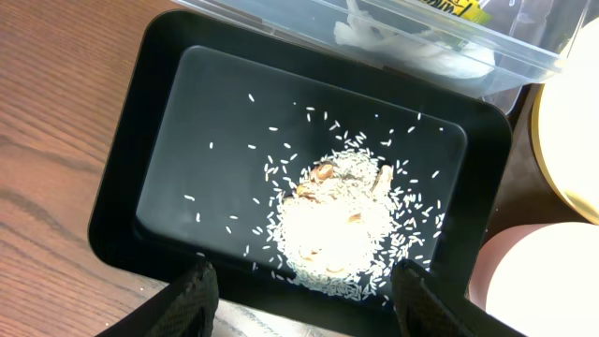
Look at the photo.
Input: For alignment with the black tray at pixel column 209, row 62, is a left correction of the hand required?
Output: Yes.
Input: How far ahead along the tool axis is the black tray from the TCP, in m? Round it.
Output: Approx. 0.19 m.
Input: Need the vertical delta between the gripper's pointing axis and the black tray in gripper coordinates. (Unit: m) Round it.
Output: Up: 0.04 m.
